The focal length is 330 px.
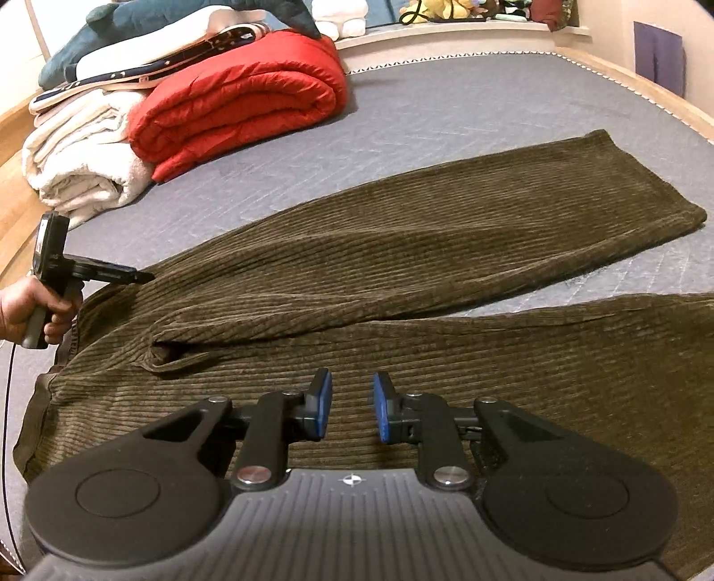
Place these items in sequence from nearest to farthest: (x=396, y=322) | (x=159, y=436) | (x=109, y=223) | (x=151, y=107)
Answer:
(x=159, y=436)
(x=396, y=322)
(x=151, y=107)
(x=109, y=223)

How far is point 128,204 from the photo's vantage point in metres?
0.79

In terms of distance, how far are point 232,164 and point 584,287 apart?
71.4 cm

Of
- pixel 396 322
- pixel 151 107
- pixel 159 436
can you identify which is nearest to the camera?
pixel 159 436

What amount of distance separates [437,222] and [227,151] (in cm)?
67.7

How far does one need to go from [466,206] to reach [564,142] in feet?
0.73

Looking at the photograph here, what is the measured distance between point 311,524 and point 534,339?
0.712ft

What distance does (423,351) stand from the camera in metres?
0.24

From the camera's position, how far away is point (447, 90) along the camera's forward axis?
673 mm

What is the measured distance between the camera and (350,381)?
0.777 feet

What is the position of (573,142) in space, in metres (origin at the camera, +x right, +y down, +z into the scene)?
(0.318, -0.229, 0.370)

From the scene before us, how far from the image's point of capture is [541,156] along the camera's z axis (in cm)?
36.9

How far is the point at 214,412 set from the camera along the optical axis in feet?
0.26

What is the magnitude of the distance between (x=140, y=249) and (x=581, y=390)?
683mm

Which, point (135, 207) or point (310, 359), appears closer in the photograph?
point (310, 359)

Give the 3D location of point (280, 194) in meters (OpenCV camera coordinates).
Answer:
(-0.116, -0.163, 0.492)

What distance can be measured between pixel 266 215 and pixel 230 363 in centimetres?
25.7

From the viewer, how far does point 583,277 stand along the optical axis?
24.7 cm

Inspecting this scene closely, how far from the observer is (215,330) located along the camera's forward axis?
0.890ft

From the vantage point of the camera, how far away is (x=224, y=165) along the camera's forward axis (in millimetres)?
695

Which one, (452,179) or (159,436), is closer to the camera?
(159,436)

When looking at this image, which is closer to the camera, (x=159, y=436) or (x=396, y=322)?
(x=159, y=436)

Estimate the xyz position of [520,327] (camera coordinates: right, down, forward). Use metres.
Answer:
(0.119, 0.020, 0.219)
